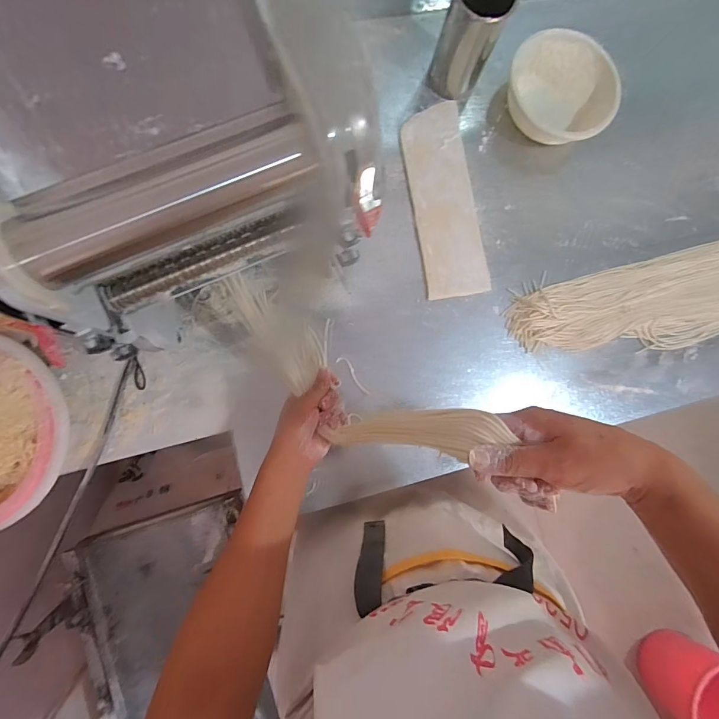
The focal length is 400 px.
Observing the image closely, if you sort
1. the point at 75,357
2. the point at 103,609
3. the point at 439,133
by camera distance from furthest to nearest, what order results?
1. the point at 103,609
2. the point at 439,133
3. the point at 75,357

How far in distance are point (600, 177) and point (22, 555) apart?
1250mm

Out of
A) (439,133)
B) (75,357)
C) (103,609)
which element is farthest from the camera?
(103,609)

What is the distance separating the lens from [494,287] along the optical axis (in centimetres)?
68.4

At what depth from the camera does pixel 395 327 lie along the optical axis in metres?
0.66

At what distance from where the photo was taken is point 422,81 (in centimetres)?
72.1

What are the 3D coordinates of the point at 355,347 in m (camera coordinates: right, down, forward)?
(-0.006, -0.019, 0.650)

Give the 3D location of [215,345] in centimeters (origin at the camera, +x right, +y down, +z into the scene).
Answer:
(-22.7, -2.3, 62.5)

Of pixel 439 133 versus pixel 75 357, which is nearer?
pixel 75 357

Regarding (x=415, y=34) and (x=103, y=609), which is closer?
(x=415, y=34)

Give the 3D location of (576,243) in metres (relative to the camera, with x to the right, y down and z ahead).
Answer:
(0.395, -0.210, 0.720)

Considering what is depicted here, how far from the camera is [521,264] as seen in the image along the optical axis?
0.70 meters

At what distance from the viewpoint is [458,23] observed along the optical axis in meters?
0.59

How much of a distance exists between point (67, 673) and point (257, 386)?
69.8cm

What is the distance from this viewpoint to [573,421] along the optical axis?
0.32 meters

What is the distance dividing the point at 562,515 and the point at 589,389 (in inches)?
49.44

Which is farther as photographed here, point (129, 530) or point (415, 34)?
point (129, 530)

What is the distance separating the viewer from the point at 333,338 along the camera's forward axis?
640 mm

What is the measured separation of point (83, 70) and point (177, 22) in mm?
80

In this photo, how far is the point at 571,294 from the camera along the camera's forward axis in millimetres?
692

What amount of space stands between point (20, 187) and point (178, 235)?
0.12 metres

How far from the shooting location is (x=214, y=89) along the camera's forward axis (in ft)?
1.08

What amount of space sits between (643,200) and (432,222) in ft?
1.37
